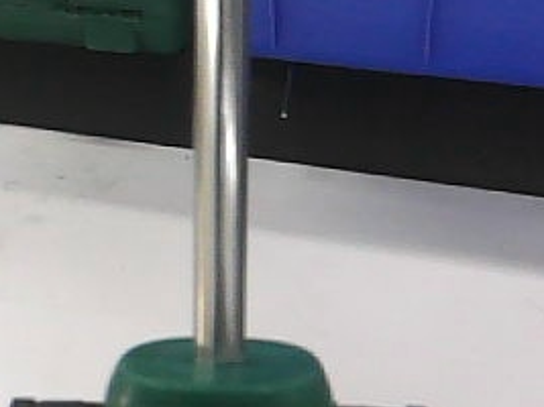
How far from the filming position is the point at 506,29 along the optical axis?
24.84 inches

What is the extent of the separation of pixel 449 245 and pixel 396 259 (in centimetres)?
3.5

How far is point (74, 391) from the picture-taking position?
555 millimetres

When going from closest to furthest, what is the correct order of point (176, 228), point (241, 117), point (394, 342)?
point (241, 117) → point (394, 342) → point (176, 228)

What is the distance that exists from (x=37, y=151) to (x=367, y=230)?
239mm

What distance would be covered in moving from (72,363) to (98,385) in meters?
0.024

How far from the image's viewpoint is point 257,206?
2.147ft

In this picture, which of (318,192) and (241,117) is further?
(318,192)

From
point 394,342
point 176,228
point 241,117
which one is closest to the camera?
point 241,117

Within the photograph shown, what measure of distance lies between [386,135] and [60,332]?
247 mm

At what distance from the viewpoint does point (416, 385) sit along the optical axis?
21.68 inches

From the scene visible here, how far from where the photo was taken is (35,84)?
0.716 m

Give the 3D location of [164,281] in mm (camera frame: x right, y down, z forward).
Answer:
(-65, 48, 609)

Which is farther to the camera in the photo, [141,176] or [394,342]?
[141,176]

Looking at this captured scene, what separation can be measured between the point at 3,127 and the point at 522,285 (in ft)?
1.226

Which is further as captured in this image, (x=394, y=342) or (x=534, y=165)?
(x=534, y=165)

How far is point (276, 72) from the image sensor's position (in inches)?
27.31

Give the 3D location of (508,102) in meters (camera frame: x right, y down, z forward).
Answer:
(0.153, -0.066, 0.665)

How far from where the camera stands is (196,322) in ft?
0.377

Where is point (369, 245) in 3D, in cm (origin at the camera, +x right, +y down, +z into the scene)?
(6.0, 2.6, 62.6)

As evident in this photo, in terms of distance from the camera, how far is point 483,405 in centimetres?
54.1

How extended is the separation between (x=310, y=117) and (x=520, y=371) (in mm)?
221

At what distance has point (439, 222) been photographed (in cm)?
63.7
